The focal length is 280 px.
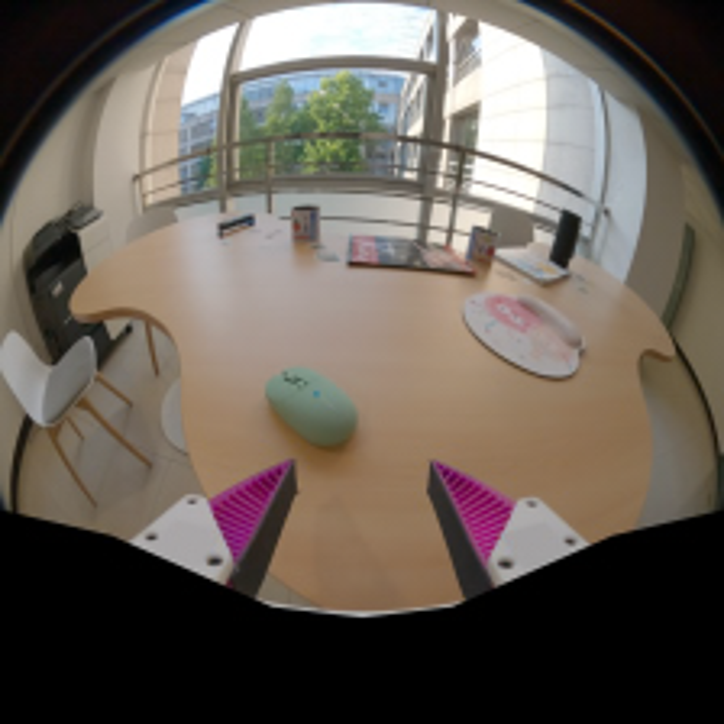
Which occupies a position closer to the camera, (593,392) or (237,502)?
(237,502)

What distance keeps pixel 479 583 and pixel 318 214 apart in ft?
2.376

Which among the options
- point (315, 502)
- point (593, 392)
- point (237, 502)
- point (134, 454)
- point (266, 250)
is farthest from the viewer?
point (134, 454)

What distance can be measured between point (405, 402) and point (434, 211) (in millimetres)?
1916

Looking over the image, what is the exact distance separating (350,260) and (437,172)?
159.9cm

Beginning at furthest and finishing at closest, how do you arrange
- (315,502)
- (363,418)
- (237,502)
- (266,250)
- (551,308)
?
(266,250) → (551,308) → (363,418) → (315,502) → (237,502)

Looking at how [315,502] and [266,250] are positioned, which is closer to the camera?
[315,502]

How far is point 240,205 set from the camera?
1821mm

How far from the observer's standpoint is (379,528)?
19.1 cm

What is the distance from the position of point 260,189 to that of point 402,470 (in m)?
2.180

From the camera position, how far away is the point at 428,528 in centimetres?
19.1

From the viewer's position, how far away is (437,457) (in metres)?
0.242

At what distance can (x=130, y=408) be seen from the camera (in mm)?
1121

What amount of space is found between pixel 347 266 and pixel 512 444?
437mm

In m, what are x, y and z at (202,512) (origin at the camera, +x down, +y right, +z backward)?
(0.059, -0.062, -0.085)

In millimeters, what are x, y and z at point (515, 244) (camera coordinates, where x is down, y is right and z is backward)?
(-675, 882, -1356)

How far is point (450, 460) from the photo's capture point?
24.0 cm

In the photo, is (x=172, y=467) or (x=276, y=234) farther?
(x=172, y=467)

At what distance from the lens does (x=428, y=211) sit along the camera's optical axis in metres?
1.781

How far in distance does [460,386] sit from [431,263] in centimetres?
35.6

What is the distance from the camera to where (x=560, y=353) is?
370 millimetres

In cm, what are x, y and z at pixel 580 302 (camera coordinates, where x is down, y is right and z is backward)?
(-15.3, 56.4, -55.7)

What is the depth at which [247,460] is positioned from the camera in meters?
0.226
